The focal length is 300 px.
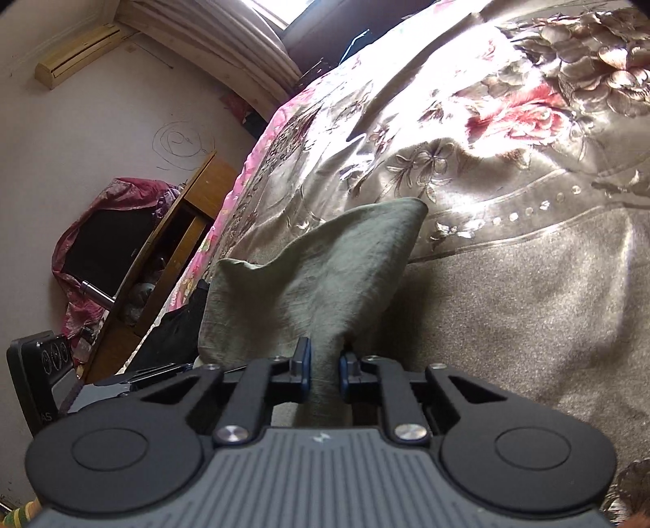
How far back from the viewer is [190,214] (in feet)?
4.50

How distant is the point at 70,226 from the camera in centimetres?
127.9

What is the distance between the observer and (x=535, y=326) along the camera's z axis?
107 millimetres

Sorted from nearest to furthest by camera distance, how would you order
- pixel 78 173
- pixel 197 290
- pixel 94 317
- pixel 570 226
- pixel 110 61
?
pixel 570 226
pixel 197 290
pixel 94 317
pixel 78 173
pixel 110 61

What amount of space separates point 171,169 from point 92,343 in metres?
1.31

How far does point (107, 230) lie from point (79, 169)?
1.710 feet

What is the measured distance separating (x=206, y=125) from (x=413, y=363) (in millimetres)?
2506

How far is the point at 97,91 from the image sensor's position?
1.46 metres

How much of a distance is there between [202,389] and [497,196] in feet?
0.59

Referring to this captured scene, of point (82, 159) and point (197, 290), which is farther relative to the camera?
point (82, 159)

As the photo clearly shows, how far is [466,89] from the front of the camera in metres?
0.24

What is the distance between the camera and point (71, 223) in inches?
51.02

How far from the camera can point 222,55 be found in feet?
5.97

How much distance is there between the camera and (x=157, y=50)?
1810mm

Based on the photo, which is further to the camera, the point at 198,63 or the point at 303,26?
the point at 198,63

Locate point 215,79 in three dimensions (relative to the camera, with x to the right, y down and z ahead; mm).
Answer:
(-942, -1729, 2170)

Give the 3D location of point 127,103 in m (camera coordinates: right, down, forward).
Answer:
(-1.434, -1.263, 1.636)

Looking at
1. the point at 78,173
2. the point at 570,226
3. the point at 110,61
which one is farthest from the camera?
the point at 110,61

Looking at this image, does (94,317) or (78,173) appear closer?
(94,317)

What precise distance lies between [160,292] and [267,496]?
4.367ft

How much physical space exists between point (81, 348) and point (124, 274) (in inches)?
19.23

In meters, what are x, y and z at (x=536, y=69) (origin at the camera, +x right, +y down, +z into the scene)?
(0.191, -0.182, 0.169)

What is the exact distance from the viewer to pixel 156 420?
0.182 ft
